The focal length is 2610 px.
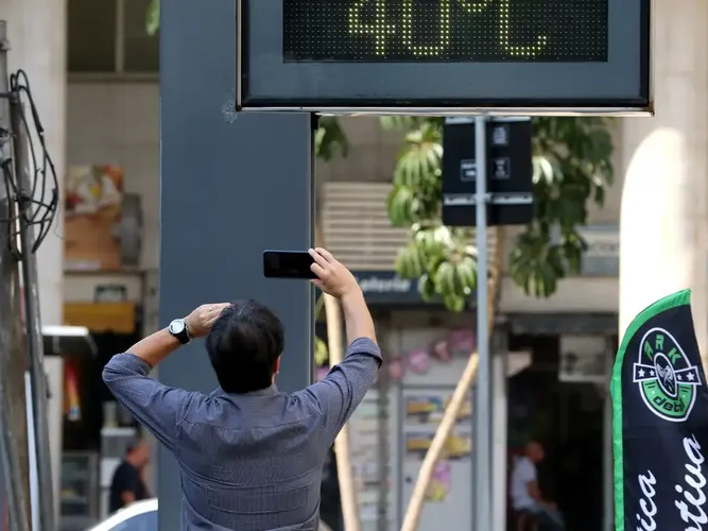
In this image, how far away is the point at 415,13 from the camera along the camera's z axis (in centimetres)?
757

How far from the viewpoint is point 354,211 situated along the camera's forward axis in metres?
31.7

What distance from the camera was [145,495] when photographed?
1098 inches

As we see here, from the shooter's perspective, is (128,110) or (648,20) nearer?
(648,20)

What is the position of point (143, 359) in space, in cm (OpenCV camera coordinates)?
(-50, 22, 618)

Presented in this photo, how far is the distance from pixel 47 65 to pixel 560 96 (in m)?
20.5

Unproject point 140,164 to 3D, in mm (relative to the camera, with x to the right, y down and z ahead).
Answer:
(-2699, -1282, 33054)

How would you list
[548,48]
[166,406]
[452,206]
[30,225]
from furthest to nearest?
[452,206], [30,225], [548,48], [166,406]

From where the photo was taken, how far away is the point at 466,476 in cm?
3196

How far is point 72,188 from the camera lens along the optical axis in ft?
106

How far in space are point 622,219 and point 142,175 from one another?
1145 cm

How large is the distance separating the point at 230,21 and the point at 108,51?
25.7 meters

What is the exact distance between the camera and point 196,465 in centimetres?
570

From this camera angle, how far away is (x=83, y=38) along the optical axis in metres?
33.2

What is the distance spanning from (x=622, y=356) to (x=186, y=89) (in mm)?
2364

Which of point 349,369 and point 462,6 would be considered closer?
point 349,369

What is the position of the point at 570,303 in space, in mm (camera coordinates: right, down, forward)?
(2617, 456, 31543)

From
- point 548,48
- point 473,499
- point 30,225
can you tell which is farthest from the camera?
point 473,499

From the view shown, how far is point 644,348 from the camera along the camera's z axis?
9406 mm

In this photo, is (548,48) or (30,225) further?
(30,225)

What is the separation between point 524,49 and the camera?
24.8 feet

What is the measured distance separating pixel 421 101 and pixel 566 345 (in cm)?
2474

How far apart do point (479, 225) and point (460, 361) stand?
48.1ft
